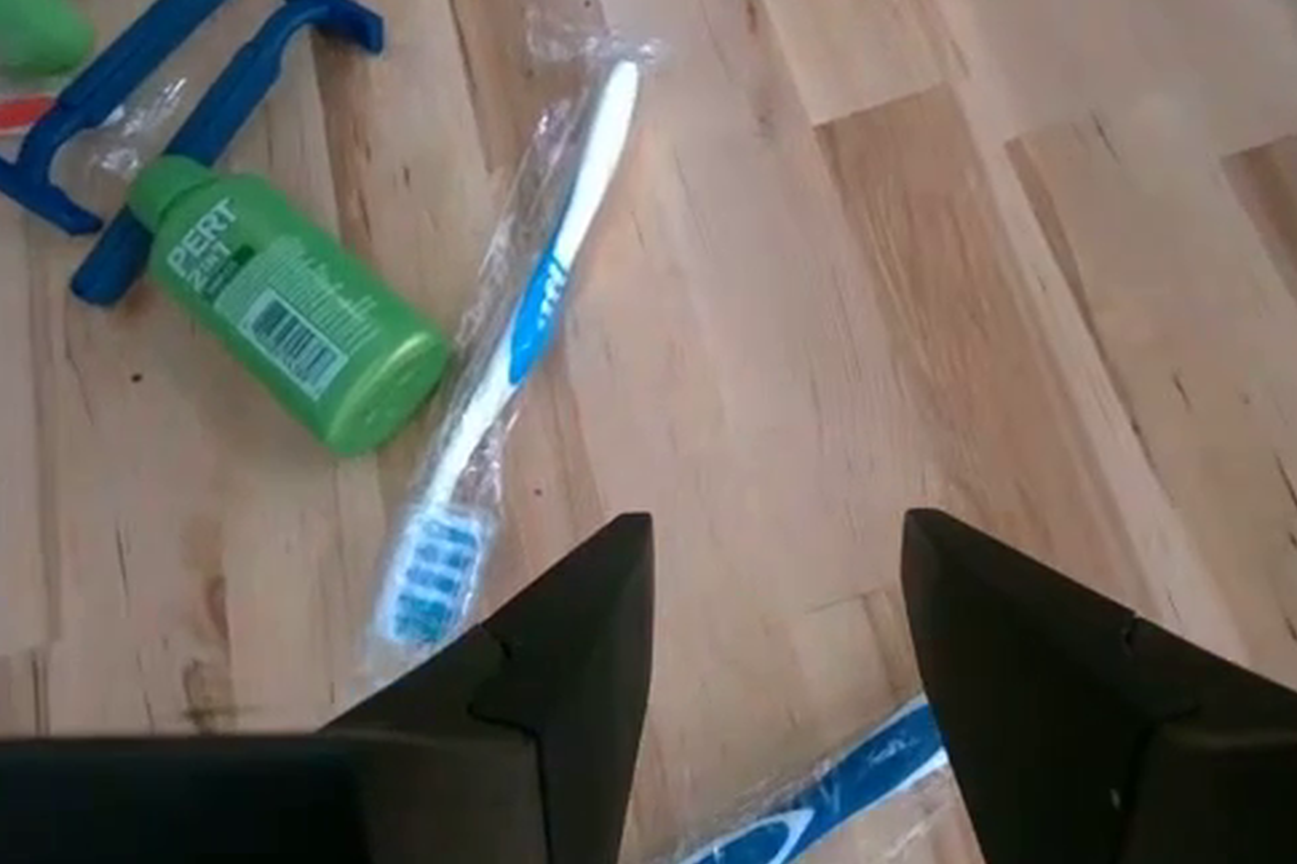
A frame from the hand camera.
(1) How wide is the green bottle at (314, 325) where the fingers would close on it? Give it in cm. Number only.
Solution: 3.6
(2) How much distance separates the camera from the toothbrush at (445, 536)? Give it in cm. Number only.
Solution: 19.9
(3) what is distance of the green bottle at (314, 325) to the camera
Give it in cm. Number only.
Solution: 20.5
